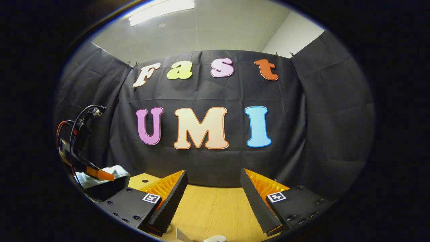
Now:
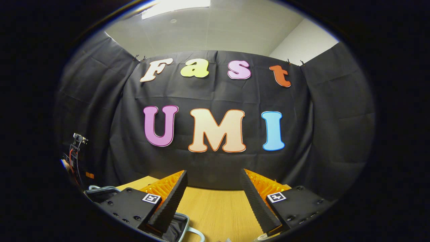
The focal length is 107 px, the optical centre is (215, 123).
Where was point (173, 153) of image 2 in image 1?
[162, 151]
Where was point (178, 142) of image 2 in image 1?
[165, 140]
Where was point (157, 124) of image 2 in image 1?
[147, 125]
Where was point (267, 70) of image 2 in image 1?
[252, 65]
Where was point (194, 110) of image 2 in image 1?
[178, 110]
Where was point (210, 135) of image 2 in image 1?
[192, 133]
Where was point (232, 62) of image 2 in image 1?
[215, 60]
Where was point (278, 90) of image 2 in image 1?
[264, 85]
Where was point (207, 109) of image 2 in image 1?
[189, 108]
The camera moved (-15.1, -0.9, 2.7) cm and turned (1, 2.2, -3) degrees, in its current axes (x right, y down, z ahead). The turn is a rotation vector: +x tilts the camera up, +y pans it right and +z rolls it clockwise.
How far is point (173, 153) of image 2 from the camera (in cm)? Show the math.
In image 1: (162, 151)
Lens distortion: too large to triangulate
Depth by eye ≈ 65.1 cm
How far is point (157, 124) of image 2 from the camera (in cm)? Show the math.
In image 1: (147, 125)
Lens distortion: too large to triangulate
Depth by eye ≈ 67.5 cm
